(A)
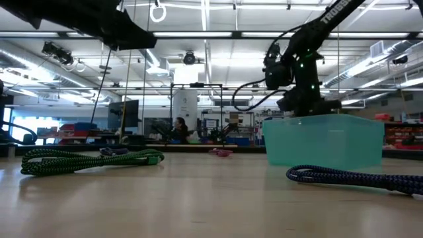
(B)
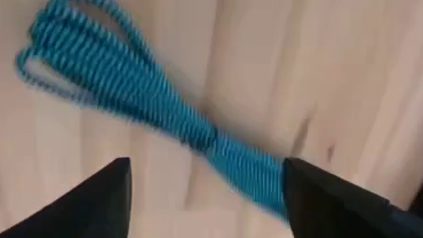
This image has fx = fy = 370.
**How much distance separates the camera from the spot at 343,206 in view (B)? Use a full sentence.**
The spot at 343,206 in view (B) sits 78 millimetres from the camera.

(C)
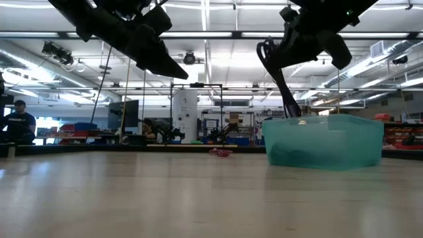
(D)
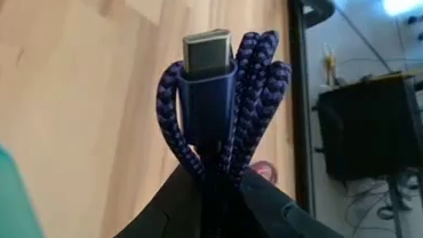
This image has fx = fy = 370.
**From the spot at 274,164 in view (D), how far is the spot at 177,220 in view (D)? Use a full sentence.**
The 3D distance between the spot at 274,164 in view (D) and the spot at 177,220 in view (D) comes to 405 millimetres.

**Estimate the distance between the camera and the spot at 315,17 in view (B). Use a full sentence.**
The scene depth at the spot at 315,17 in view (B) is 156 millimetres.

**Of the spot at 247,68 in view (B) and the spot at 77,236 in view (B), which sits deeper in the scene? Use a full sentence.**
Of the spot at 247,68 in view (B) and the spot at 77,236 in view (B), the more remote from the camera is the spot at 247,68 in view (B).

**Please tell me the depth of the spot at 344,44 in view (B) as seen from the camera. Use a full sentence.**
The distance between the lens and the spot at 344,44 in view (B) is 167 millimetres.

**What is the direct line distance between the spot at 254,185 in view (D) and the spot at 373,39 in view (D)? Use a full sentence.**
The spot at 254,185 in view (D) and the spot at 373,39 in view (D) are 4361 millimetres apart.

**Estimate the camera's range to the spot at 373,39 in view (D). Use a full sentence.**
From the lens, the spot at 373,39 in view (D) is about 4016 millimetres away.

